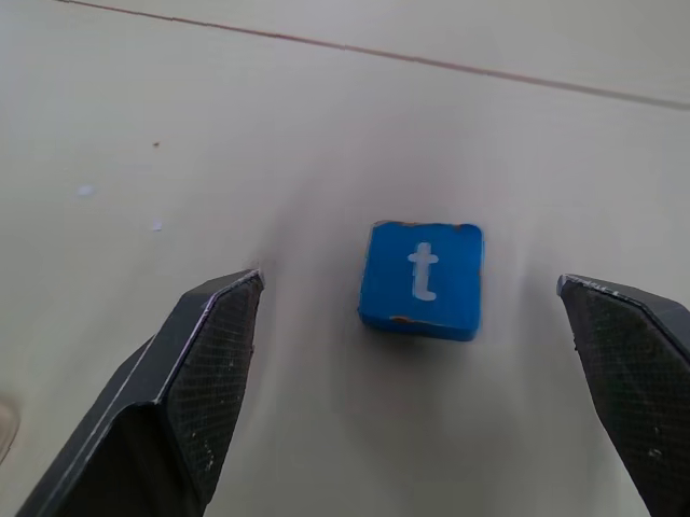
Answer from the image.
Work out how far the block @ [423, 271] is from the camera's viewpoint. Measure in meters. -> 0.107 m
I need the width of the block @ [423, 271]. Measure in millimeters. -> 29 mm
